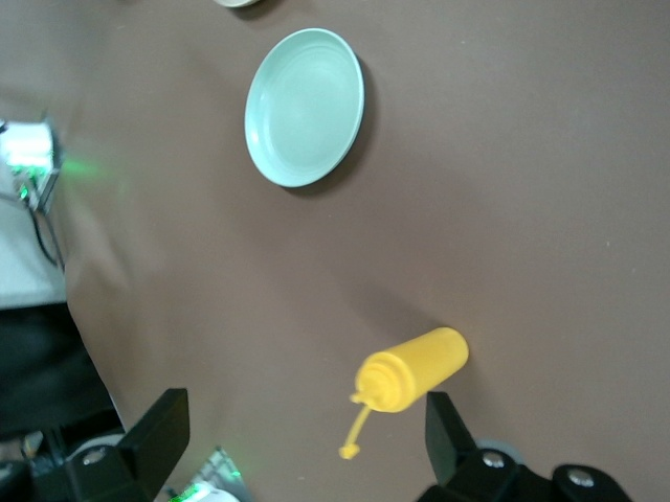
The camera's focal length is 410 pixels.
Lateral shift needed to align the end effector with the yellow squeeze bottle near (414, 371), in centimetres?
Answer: Right 7.2cm.
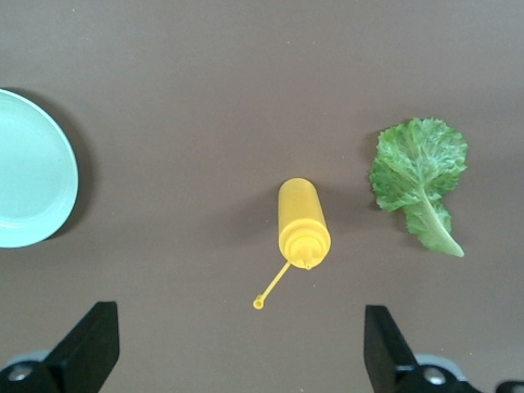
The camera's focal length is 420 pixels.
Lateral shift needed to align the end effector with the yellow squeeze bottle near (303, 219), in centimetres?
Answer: Right 4.1cm.
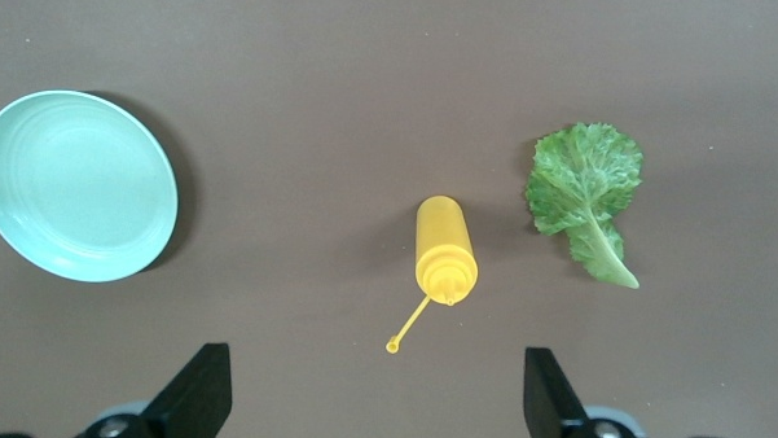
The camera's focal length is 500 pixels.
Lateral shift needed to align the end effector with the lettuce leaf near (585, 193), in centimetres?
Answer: Right 18.1cm.
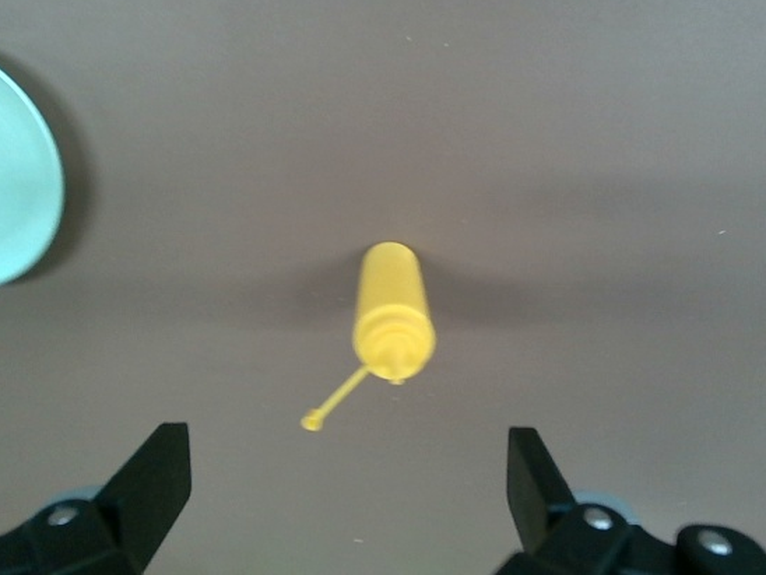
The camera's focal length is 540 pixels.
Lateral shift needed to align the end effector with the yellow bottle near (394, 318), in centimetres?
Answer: Right 1.6cm.
